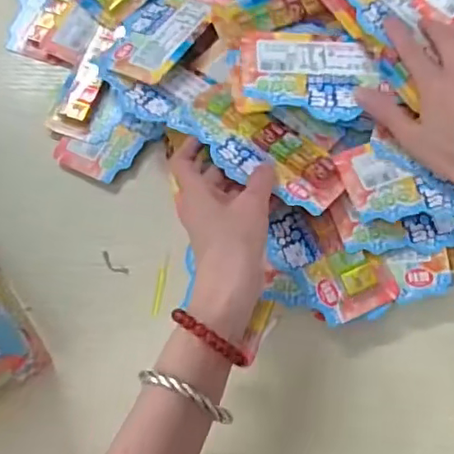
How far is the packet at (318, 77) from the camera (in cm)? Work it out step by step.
Edge pixels: (239, 69), (381, 82)
Actual span: about 11.8 cm
Apparent span = sqrt((381 - 239)^2 + (82 - 69)^2) = 143 px
Focal length: about 560 px
Depth = focal length * actual span / apparent span = 560 * 11.8 / 143 = 46.2 cm
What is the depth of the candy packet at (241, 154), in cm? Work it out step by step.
Edge pixels: (179, 105), (335, 200)
Actual span: about 14.6 cm
Apparent span = sqrt((335 - 179)^2 + (200 - 105)^2) = 183 px
Depth = focal length * actual span / apparent span = 560 * 14.6 / 183 = 44.7 cm
